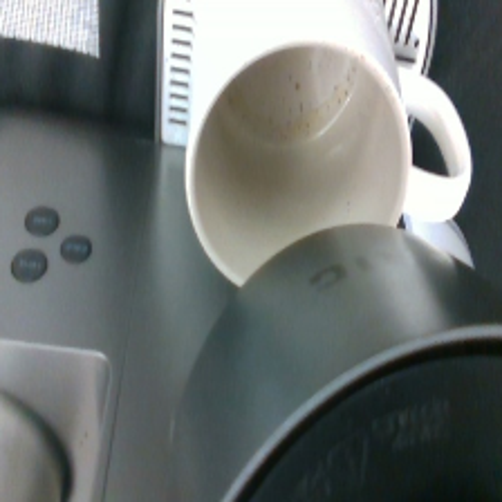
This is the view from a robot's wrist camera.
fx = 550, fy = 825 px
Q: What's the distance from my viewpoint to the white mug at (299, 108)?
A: 12.2 inches.
